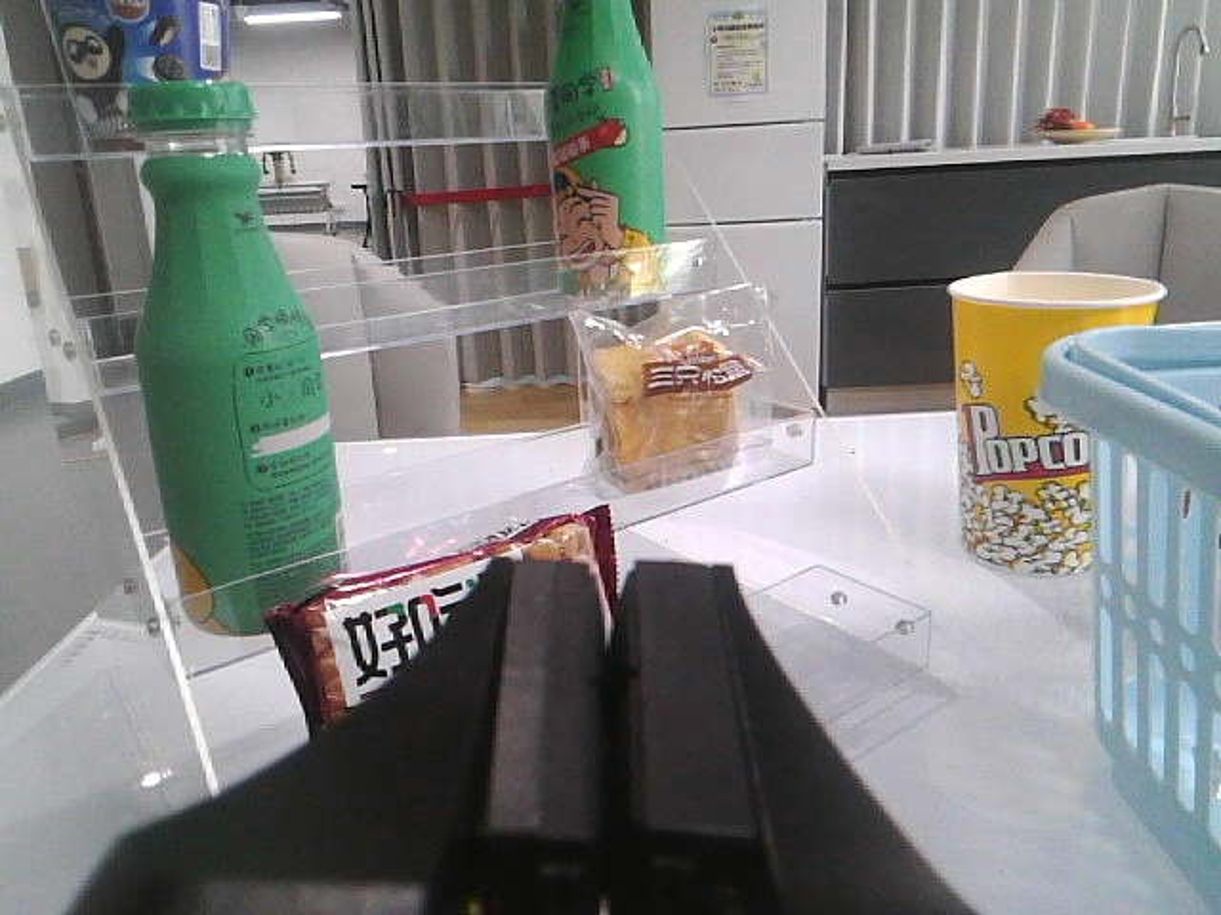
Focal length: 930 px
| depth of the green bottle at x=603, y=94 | 49.6 cm |
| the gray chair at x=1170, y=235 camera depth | 157.4 cm |
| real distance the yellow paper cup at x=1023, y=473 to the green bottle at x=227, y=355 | 45.9 cm |
